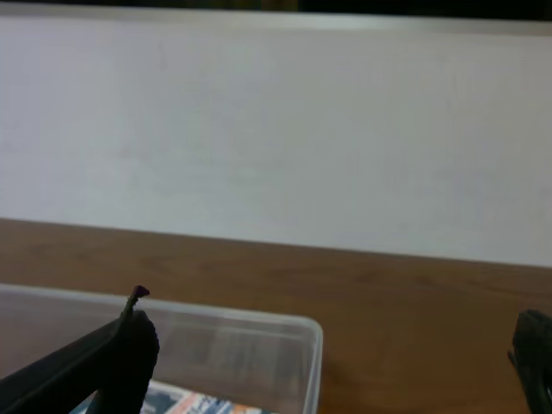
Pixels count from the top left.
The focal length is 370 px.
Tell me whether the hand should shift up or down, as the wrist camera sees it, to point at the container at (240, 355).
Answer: Down, in the camera frame.
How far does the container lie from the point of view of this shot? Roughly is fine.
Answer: About 31 cm from the camera.
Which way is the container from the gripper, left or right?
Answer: Left for the container.
